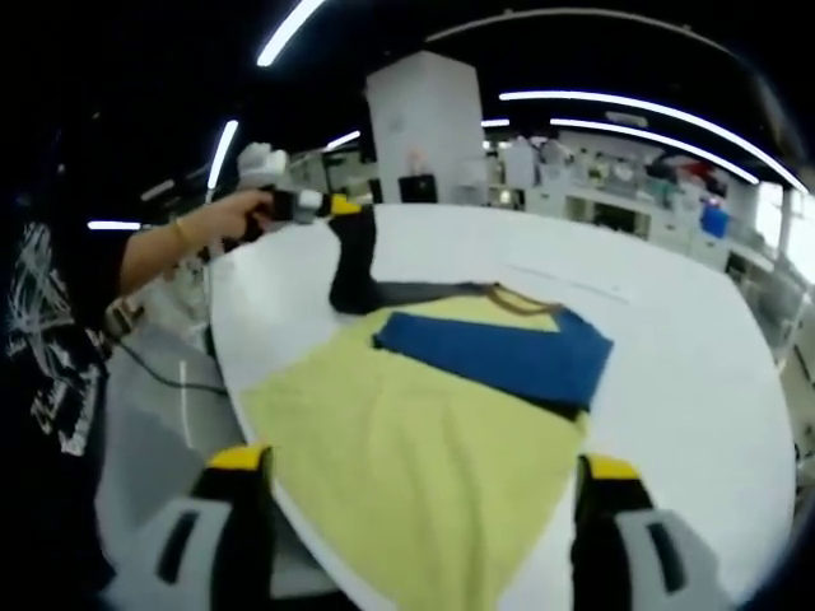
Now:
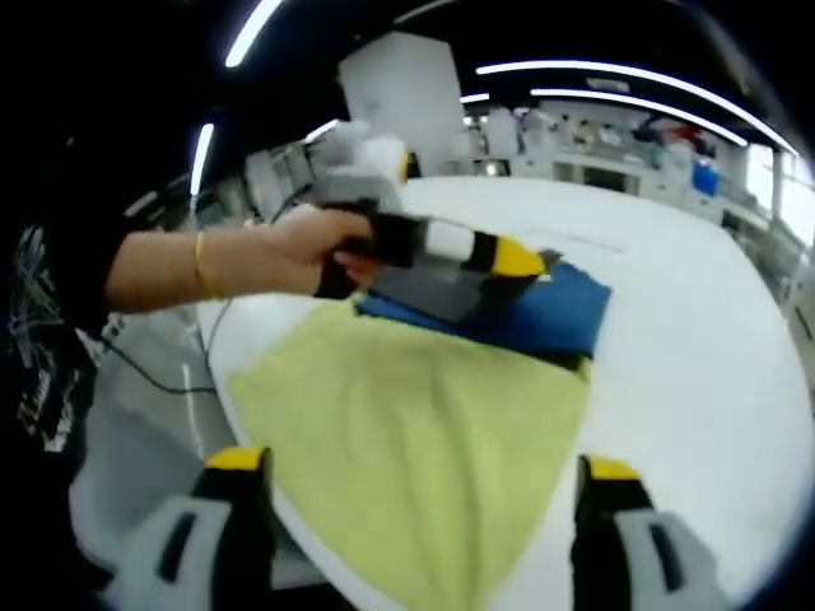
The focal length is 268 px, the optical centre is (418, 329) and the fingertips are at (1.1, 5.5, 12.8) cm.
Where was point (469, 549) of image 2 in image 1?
[473, 564]
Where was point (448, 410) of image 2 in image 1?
[454, 445]
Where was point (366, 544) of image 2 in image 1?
[376, 556]
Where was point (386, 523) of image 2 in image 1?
[395, 539]
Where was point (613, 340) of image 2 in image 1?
[608, 392]
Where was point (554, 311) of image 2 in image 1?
[557, 361]
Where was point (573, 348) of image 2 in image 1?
[572, 401]
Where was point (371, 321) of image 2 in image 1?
[387, 354]
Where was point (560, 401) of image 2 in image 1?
[558, 450]
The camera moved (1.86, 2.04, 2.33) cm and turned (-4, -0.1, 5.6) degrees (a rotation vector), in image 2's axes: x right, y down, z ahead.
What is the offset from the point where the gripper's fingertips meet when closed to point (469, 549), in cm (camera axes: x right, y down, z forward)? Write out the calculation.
Match in image 1: (473, 564)
Lens distortion: too large to triangulate
Depth ~ 12.1 cm
Right of the camera ~ 3.2 cm
Down from the camera ~ 13.5 cm
From the fingertips = (right, down, depth) - fingertips = (3.2, 13.5, 12.1) - (1.1, 5.5, 12.8) = (2.1, 8.0, -0.7) cm
Between the fingers? no
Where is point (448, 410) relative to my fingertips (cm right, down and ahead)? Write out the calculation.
Match in image 1: (454, 445)
Lens distortion: too large to triangulate
Depth ~ 20.8 cm
Right of the camera ~ 2.5 cm
Down from the camera ~ 6.5 cm
From the fingertips = (right, down, depth) - fingertips = (2.5, 6.5, 20.8) - (1.1, 5.5, 12.8) = (1.4, 1.0, 8.0) cm
Between the fingers? no
